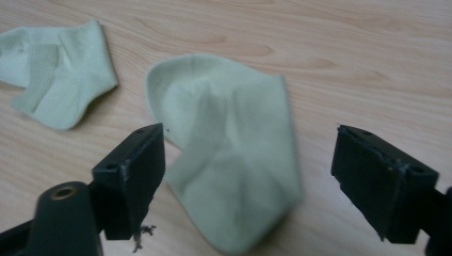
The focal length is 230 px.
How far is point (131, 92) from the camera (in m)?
0.184
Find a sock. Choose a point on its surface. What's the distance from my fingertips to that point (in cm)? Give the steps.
Where the fingertips would meet: at (243, 141), depth: about 11.2 cm
Sock: at (219, 104), depth: about 17.2 cm
Forward = object depth - fingertip depth = 17.2 - 11.2 = 6.0 cm
Right of the fingertips: about -1.4 cm
Down from the fingertips: about -2.4 cm
Total distance = sqrt(forward^2 + right^2 + down^2) = sqrt(6.0^2 + (-1.4)^2 + (-2.4)^2) = 6.6 cm
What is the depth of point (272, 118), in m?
0.162
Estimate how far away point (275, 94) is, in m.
0.171
